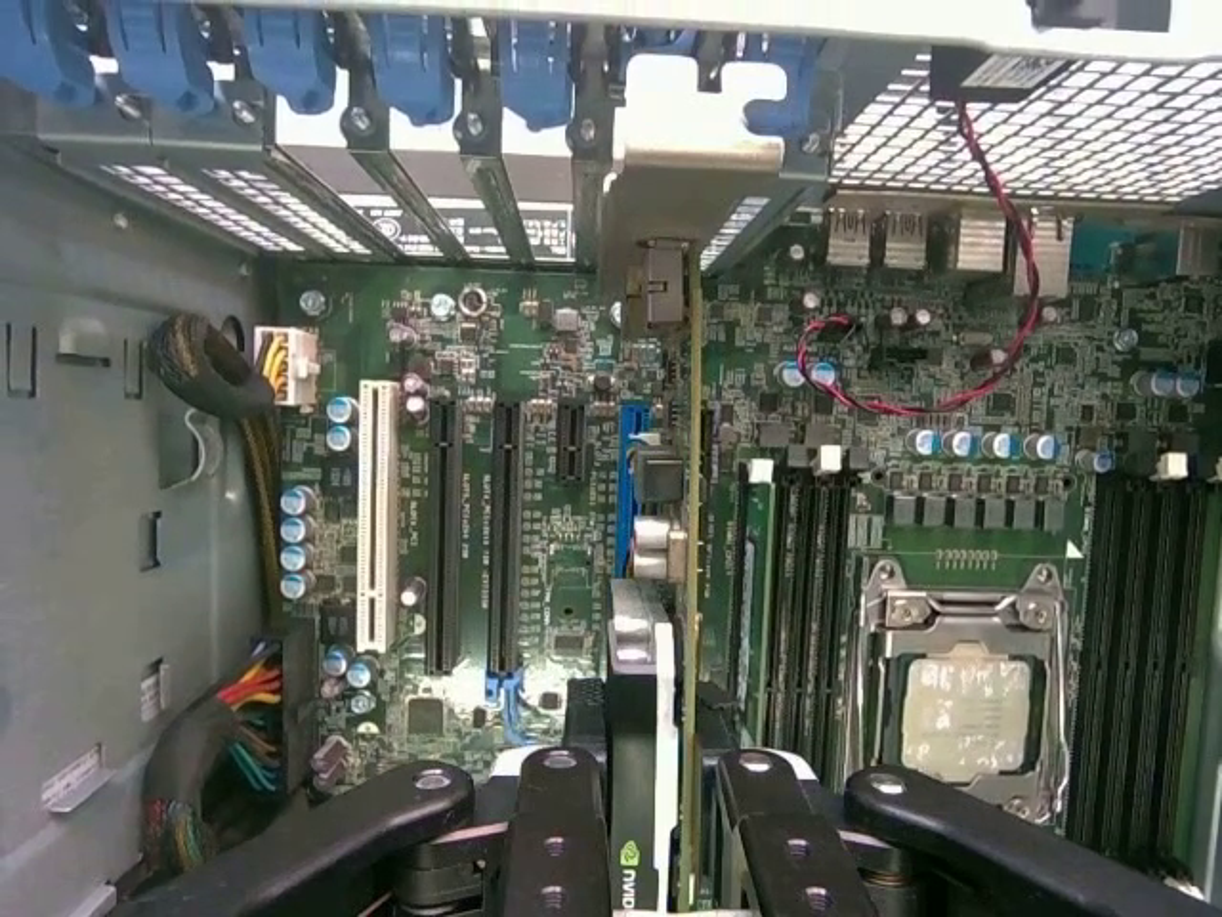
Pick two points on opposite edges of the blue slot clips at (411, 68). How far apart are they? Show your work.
True size ≈ 1.2 cm
Opposite edges: (376, 72), (448, 65)
Apparent size = √((448 - 376)² + (72 - 65)²) = 72 px
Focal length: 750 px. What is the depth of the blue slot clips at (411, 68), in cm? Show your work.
Depth = focal length · true size / apparent size = 750 · 1.2 / 72 = 12.5 cm
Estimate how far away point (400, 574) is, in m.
0.248
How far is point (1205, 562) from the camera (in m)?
0.259
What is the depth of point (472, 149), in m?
0.137
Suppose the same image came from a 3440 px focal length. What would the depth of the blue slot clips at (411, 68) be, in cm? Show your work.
Depth = focal length · true size / apparent size = 3440 · 1.2 / 72 = 57.3 cm
